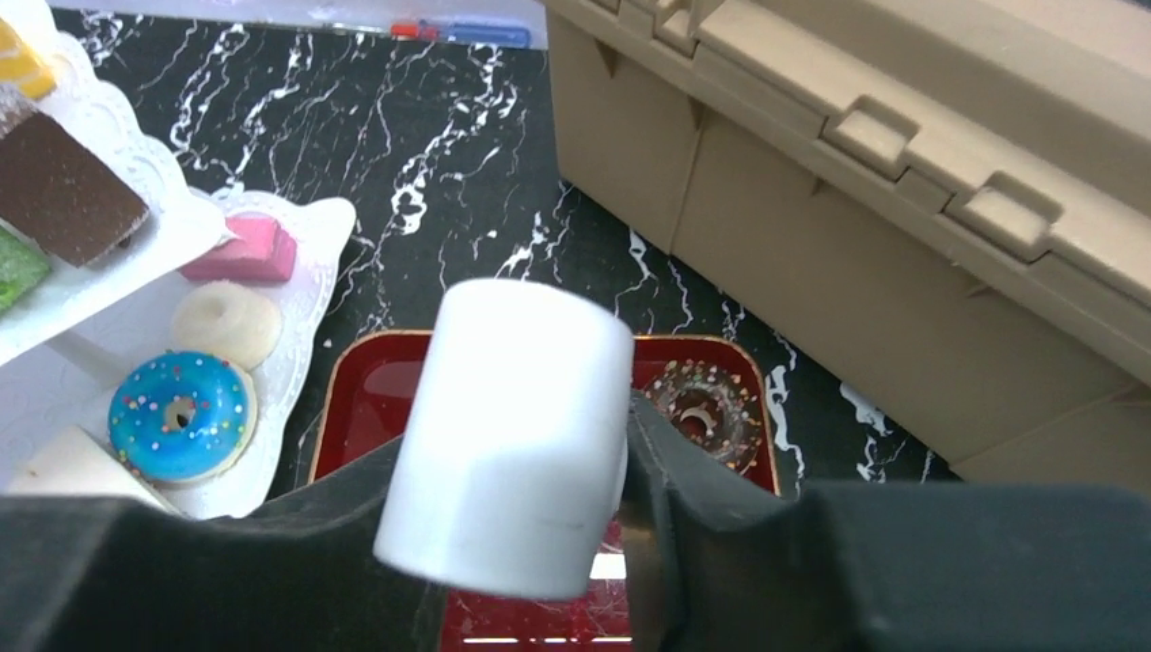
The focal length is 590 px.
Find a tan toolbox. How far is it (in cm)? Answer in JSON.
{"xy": [877, 155], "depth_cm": 20.0}
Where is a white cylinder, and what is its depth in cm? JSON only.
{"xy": [501, 503], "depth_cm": 8.2}
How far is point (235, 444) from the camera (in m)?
0.30
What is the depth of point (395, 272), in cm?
38.1
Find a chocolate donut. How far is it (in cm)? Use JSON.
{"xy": [696, 393], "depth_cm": 31.4}
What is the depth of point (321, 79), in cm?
46.5
